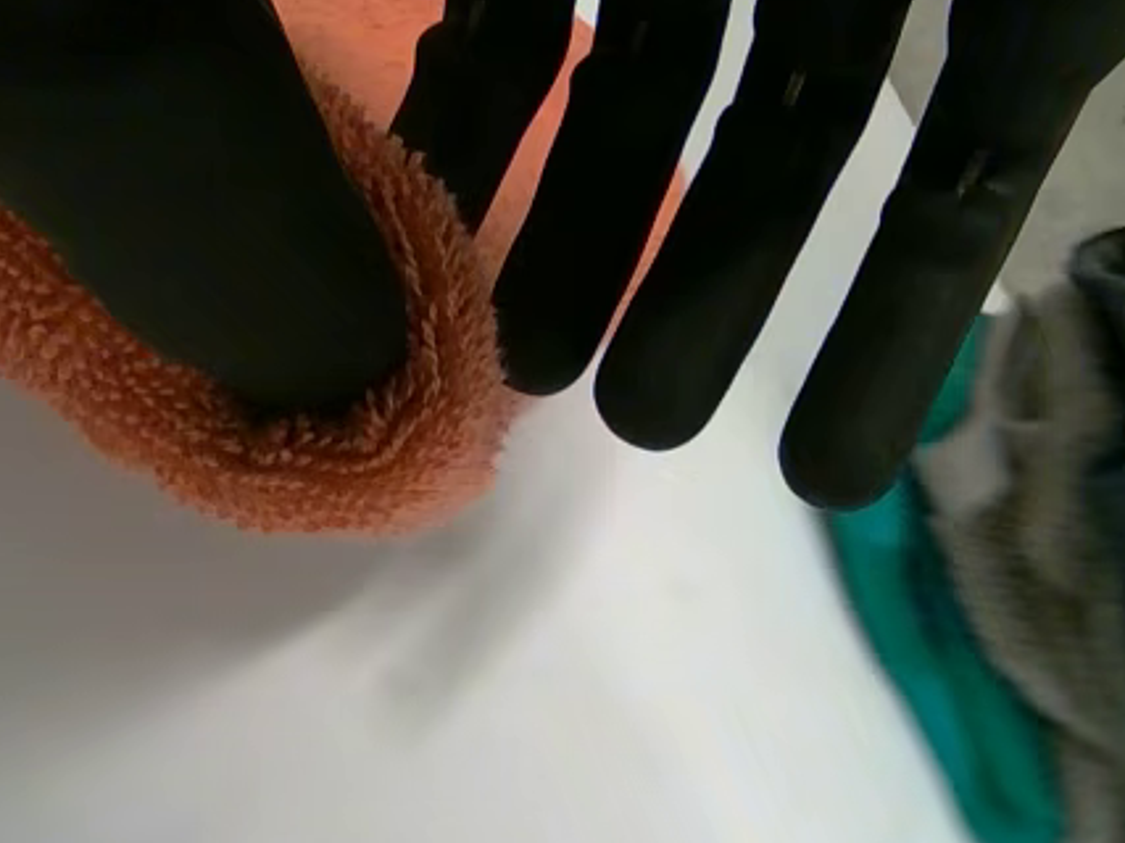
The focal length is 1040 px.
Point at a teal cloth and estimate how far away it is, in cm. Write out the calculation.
Position in the image: (991, 749)
Endpoints: (923, 733), (1012, 687)
Span in pixels = √((1012 - 923)² + (733 - 687)²) = 100 px
True span ≈ 2.9 cm
Depth = focal length × true span / span in pixels = 1040 × 2.9 / 100 = 30.2 cm
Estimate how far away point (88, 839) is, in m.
0.139
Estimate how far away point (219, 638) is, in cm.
16.3
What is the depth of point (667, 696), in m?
0.237
